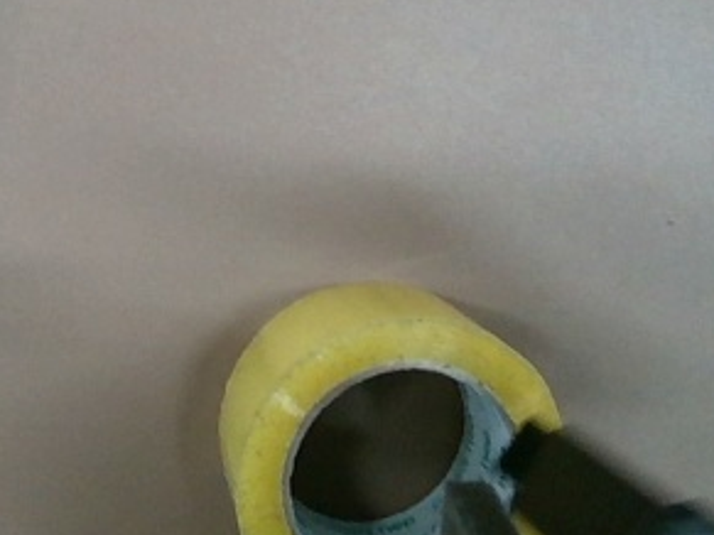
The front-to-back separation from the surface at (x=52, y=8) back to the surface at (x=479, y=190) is 0.052 m.
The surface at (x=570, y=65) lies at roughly 0.353 m from the camera.
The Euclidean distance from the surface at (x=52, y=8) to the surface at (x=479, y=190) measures 0.165 m.
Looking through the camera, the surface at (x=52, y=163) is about 0.313 m away.
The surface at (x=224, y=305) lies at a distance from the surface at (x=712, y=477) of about 0.207 m.
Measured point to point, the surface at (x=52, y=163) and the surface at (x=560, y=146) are 0.183 m apart.
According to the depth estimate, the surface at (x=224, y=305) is 0.340 m from the camera.
